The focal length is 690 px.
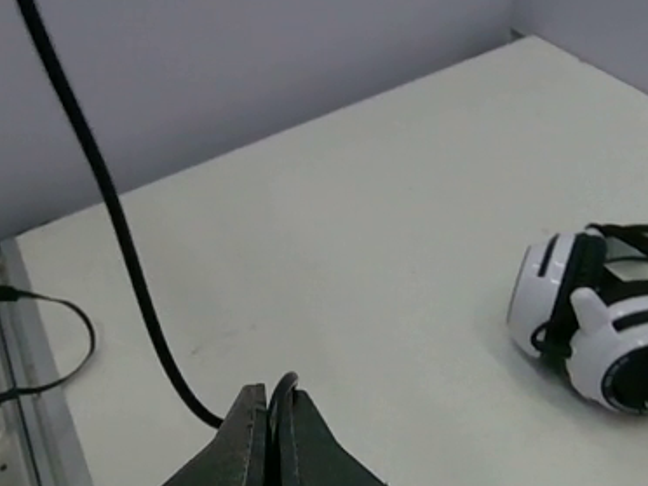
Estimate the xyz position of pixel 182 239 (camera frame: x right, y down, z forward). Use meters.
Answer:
(-0.144, -0.003, 0.689)

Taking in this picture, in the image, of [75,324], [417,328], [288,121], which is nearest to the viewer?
[417,328]

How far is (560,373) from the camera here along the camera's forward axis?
528 mm

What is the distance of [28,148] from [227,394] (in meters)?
0.376

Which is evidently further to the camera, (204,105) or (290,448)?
(204,105)

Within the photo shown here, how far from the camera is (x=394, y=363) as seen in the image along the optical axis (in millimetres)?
550

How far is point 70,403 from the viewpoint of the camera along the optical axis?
1.796 ft

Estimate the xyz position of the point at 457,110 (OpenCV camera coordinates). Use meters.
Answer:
(0.153, -0.152, 0.814)

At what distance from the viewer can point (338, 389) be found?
535 mm

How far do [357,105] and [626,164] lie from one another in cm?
30.7

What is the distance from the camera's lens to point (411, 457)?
0.485 meters

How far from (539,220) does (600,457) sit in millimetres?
252

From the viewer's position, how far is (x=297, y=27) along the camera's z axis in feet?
2.632

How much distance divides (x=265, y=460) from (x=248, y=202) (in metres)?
0.617

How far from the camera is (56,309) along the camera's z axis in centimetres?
63.1

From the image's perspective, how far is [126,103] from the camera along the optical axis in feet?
2.465

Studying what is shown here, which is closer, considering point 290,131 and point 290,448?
point 290,448

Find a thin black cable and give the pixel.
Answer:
[81,131]
